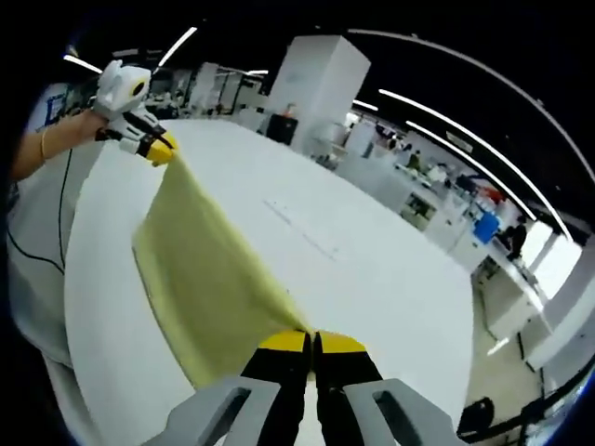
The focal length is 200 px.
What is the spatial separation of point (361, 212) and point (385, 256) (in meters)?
0.246

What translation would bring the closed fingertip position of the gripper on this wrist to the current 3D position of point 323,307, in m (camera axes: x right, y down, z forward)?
(0.019, 0.068, 0.213)

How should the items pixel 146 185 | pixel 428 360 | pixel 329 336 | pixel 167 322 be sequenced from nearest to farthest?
pixel 329 336, pixel 167 322, pixel 428 360, pixel 146 185

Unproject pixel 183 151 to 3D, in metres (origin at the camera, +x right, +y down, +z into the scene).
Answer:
(-0.537, -0.377, 0.677)

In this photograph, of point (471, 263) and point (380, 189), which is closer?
point (380, 189)

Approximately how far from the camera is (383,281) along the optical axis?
0.452 meters

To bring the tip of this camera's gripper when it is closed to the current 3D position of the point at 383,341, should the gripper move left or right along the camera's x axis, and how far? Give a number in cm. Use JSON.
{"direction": "right", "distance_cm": 12.7}

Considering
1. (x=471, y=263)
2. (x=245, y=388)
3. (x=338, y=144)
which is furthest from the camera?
(x=338, y=144)

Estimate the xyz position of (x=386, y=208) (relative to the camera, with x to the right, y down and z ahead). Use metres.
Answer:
(0.370, -0.140, 0.871)

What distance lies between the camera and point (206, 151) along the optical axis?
2.422 feet

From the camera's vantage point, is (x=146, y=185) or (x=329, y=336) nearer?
(x=329, y=336)

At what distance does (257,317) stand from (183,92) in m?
5.885

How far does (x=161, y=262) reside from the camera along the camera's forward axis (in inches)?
9.04

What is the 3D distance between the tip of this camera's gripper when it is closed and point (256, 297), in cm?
5.0

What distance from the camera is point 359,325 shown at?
32.9cm

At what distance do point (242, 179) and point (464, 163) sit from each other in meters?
6.100

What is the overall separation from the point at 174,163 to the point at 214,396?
0.944 ft

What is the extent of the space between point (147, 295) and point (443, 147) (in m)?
6.363

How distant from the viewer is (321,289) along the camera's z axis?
373 millimetres

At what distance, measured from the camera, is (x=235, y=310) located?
145 mm

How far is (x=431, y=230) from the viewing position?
1.886 meters

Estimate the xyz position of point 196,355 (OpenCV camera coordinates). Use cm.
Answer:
(-12.7, 13.5, 17.2)

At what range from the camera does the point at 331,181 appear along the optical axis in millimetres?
892

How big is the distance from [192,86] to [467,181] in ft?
25.257

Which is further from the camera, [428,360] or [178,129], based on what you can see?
[178,129]

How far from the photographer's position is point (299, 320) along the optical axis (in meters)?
0.117

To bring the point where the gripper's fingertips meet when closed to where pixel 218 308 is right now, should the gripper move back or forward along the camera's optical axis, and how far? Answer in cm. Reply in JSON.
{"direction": "forward", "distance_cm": 3.1}
